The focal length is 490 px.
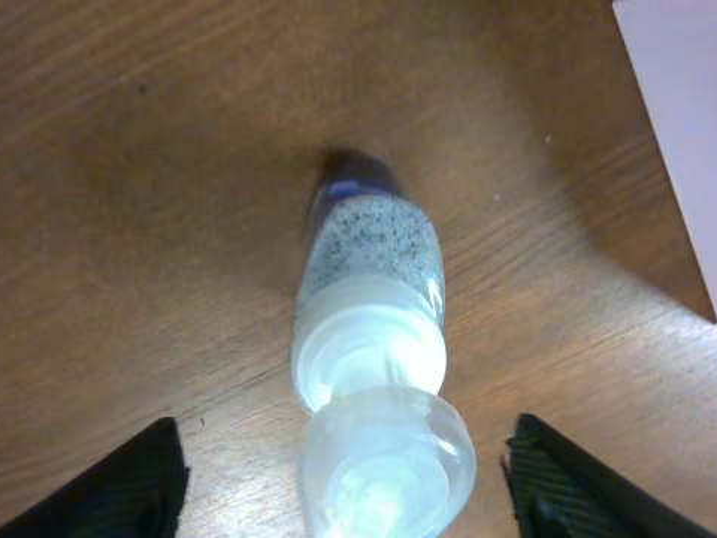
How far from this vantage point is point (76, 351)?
0.263 meters

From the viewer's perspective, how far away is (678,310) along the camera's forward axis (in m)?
0.273

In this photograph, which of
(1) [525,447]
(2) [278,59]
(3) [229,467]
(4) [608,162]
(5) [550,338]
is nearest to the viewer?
(1) [525,447]

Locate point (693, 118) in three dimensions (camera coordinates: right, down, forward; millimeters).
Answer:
(144, -65, 209)

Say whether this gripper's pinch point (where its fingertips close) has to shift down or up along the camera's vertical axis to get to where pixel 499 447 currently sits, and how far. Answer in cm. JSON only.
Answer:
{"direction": "down", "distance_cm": 7.6}

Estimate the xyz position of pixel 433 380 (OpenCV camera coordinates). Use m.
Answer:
(0.020, 0.030, 0.131)

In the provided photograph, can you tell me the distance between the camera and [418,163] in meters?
0.237

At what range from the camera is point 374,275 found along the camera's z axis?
13.8 cm

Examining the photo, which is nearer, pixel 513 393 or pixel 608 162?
pixel 608 162

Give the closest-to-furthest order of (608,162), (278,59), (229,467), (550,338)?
(278,59)
(608,162)
(550,338)
(229,467)

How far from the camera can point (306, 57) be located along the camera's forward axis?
8.60 inches

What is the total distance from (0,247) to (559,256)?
288mm

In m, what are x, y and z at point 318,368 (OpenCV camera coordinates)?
(-0.010, 0.025, 0.120)

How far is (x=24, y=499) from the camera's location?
29.6 centimetres

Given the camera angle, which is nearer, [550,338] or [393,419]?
[393,419]

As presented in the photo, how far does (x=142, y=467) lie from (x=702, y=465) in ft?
1.189

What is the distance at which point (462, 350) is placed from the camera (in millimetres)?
274

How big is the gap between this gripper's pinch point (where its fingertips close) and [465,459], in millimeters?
24

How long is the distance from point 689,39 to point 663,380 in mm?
191

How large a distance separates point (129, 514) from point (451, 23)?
0.722ft

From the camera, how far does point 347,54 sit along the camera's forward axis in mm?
219

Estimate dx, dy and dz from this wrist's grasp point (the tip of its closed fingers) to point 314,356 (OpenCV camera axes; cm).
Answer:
(-0.9, -1.2, 2.7)

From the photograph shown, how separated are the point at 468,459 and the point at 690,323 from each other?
244 millimetres

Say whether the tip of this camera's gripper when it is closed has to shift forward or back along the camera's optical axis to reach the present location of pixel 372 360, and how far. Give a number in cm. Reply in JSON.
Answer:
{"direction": "forward", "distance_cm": 2.2}

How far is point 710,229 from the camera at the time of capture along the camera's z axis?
0.789 feet

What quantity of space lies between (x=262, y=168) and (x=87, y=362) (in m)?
0.148
